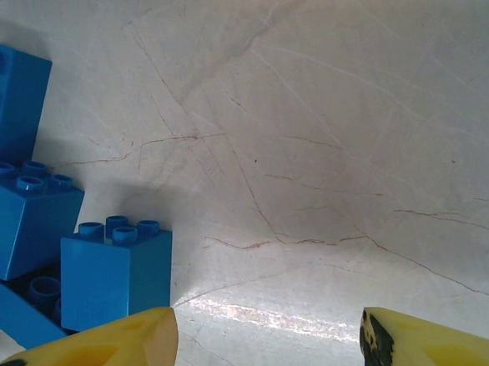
Q: For a narrow frame that holds only half the photo, left or right, which half should go in so the hollow blue brick seen at <39, 202> is included?
A: left
Q: If this image were displayed mirrored, would the tall blue brick seen at <25, 72> show up on the right or left half?
A: right
Q: From the camera's view, to which side is the gripper displaced from the hollow blue brick seen at <39, 202>, right or left?
A: right
Q: Splitting the photo into two halves along a vertical line through the gripper, is the tall blue brick seen at <25, 72> found in the left or right part?
A: left
